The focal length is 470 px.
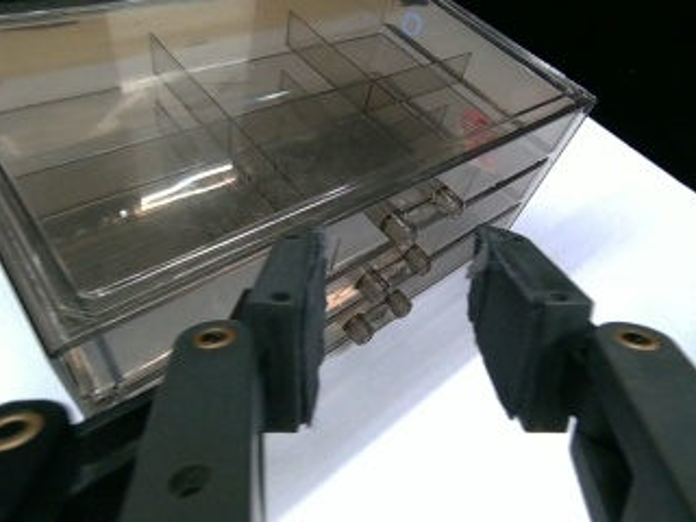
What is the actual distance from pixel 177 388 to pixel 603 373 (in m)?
0.060

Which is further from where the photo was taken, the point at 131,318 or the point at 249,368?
the point at 131,318

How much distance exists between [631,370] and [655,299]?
28.0 centimetres

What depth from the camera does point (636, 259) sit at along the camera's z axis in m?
0.312

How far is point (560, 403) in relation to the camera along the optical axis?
81mm

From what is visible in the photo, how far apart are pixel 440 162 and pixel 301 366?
104 millimetres

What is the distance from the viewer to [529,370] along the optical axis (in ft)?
0.262

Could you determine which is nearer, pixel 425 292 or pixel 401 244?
pixel 401 244

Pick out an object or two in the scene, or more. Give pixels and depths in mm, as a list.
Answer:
- drawer knobs (386,286): 196 mm

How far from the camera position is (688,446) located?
5.1 centimetres

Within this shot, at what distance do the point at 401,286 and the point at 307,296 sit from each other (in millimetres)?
145

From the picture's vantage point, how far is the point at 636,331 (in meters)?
0.072

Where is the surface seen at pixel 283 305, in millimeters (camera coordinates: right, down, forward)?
(-10, 7, 77)

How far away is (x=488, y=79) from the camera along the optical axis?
0.799 feet

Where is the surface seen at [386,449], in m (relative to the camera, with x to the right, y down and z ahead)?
(0.017, 0.081, 0.203)

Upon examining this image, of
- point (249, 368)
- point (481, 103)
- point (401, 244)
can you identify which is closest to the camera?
point (249, 368)

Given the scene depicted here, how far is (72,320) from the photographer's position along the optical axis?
0.102 meters

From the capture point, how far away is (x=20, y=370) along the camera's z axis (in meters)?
0.194
